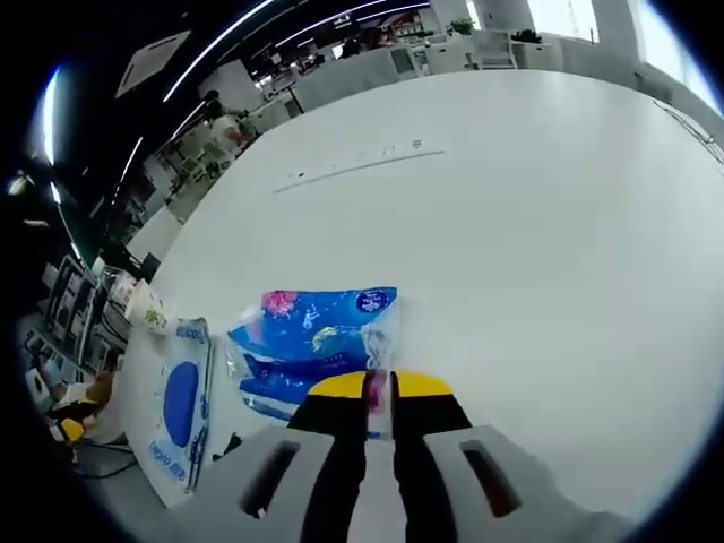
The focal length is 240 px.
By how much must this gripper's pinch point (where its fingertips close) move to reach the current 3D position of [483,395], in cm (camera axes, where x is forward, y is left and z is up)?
(-1.1, -5.5, -2.2)

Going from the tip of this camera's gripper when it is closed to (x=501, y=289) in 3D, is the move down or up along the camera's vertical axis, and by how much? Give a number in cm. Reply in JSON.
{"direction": "up", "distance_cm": 3.9}

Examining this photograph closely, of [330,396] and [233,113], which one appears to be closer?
[330,396]

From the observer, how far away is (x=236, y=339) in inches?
6.48

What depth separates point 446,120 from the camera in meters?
0.337

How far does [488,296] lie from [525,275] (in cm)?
3.5

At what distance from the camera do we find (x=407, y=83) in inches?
23.83

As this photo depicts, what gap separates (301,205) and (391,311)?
22.6 centimetres

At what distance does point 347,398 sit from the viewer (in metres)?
0.081

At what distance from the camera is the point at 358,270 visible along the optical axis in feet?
0.687

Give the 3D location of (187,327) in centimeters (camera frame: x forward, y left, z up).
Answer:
(22.1, 22.6, -7.6)

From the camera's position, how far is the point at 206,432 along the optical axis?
15.1cm

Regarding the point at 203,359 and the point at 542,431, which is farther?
the point at 203,359

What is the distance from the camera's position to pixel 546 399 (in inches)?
3.84

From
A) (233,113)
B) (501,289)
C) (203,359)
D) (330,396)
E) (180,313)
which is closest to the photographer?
(330,396)

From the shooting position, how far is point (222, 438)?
0.483ft

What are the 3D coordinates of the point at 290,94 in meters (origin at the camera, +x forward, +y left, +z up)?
(2.811, 1.245, 2.603)

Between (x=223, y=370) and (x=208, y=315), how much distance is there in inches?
3.79

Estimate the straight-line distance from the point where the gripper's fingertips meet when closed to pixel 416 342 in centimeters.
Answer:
3.3

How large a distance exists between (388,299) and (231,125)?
374.0 cm

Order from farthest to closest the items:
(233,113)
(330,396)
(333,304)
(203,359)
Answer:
(233,113)
(203,359)
(333,304)
(330,396)

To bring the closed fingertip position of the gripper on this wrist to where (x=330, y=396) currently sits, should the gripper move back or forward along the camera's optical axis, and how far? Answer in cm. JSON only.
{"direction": "back", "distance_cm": 4.6}

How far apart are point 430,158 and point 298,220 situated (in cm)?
18.7

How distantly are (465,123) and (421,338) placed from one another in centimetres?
33.6

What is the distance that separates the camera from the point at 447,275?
17.5cm

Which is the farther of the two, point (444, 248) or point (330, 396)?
point (444, 248)

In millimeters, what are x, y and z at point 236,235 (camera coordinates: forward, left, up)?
(346, 220, 48)
